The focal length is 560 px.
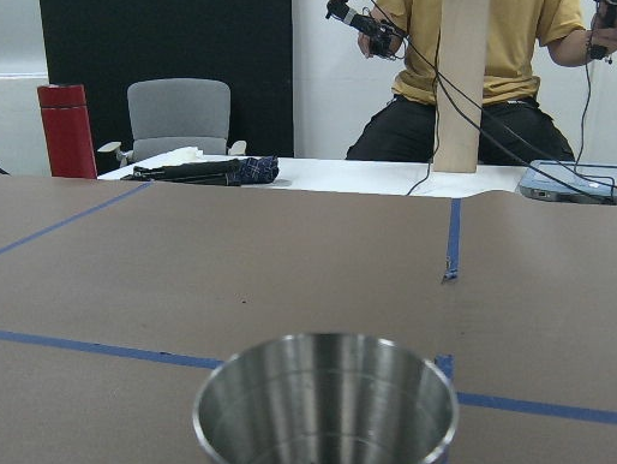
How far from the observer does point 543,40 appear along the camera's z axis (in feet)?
5.16

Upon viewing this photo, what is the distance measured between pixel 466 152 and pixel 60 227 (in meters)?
0.89

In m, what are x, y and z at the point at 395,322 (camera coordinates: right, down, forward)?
(0.059, 0.061, 0.374)

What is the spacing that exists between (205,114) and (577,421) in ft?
7.58

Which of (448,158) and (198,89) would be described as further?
(198,89)

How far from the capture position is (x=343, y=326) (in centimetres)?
37.0

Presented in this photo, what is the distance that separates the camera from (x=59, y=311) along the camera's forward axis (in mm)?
398

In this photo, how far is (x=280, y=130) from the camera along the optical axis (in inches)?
98.34

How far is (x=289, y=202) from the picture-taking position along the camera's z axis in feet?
2.17

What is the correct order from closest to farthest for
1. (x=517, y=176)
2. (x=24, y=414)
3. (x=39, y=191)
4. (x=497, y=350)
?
1. (x=24, y=414)
2. (x=497, y=350)
3. (x=39, y=191)
4. (x=517, y=176)

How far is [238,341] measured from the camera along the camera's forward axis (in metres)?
0.35

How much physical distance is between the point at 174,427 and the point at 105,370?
75 mm

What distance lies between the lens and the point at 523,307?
0.39 metres

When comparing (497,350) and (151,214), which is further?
(151,214)

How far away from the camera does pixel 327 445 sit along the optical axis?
14.1cm

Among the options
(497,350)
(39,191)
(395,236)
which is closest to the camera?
(497,350)

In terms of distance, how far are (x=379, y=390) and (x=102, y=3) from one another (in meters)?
2.70

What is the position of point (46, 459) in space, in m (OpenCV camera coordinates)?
(-0.121, 0.105, 0.255)

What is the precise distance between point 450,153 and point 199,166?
544mm

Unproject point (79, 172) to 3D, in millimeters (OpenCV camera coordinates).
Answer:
(-338, -88, 831)

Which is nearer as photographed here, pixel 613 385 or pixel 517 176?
pixel 613 385

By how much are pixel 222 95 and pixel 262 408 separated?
7.869ft

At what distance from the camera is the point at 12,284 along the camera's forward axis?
0.45 metres
